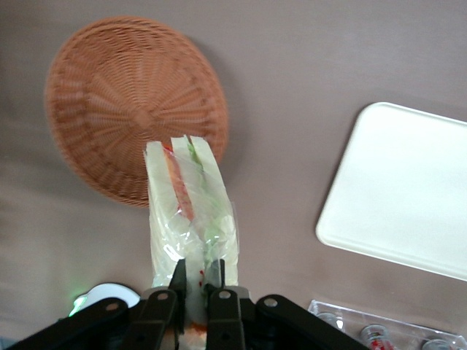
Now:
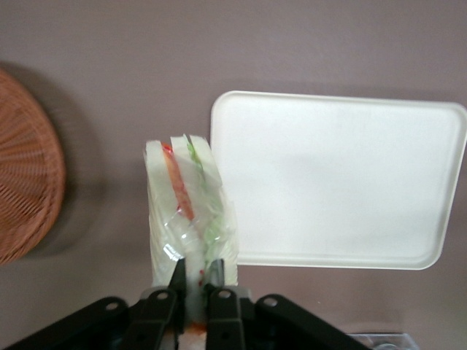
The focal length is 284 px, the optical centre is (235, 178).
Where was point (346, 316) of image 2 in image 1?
[411, 308]
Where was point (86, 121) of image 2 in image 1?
[244, 101]
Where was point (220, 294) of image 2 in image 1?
on the gripper
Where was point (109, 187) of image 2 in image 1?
[247, 160]
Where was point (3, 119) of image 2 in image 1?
[179, 87]
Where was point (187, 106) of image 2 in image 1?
[337, 106]
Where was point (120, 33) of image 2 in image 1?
[298, 28]
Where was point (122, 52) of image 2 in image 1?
[294, 47]
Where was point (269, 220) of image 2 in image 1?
[375, 217]
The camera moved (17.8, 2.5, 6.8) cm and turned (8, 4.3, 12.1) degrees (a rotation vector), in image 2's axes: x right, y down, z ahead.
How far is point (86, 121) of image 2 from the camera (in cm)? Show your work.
Same point in image 1: (244, 101)
Lens distortion: small
With the camera's turn undone = (244, 101) rotated by (-8, -4.3, -12.1) degrees = (211, 144)
Disparity in x = 211 − 86 = 125 px
Pixels from centre = 211 − 235 = -24 px
Depth = (focal length × move right − pixels from centre × move ahead) ÷ disparity = (284 × 17.8 − (-24) × 6.8) ÷ 125 = (5055.2 − (-163.2)) ÷ 125 = 5218.4 ÷ 125 = 41.7 cm
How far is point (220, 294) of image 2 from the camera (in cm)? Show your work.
Same point in image 1: it moves with the camera, so can't triangulate
Estimated depth ≈ 11.7 cm
